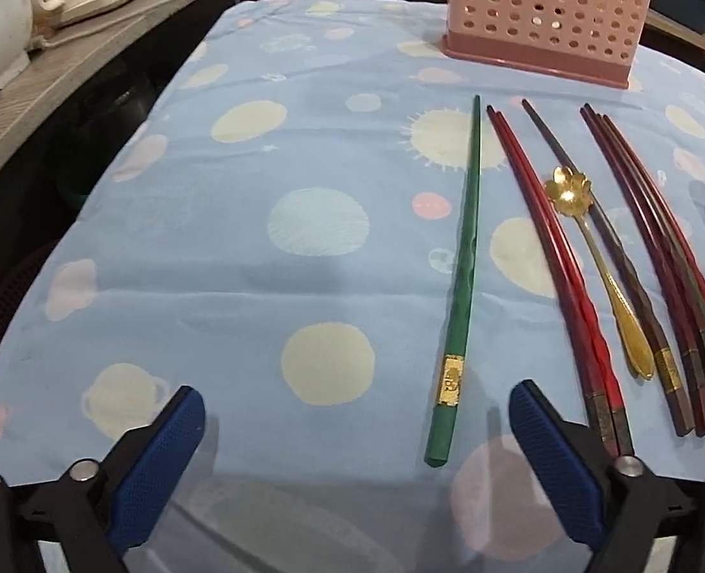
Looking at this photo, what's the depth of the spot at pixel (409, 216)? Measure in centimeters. roughly 18.5cm
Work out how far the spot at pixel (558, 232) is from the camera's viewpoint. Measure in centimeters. roughly 17.2cm
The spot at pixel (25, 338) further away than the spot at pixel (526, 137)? no
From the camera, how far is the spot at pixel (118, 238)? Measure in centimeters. roughly 19.0cm
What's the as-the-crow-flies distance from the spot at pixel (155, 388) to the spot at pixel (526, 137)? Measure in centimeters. roughly 24.7cm
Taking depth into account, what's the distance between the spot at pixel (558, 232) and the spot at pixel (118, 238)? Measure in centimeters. roughly 23.0cm
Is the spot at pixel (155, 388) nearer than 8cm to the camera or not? no
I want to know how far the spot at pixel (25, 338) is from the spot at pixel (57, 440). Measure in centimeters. roughly 7.1cm
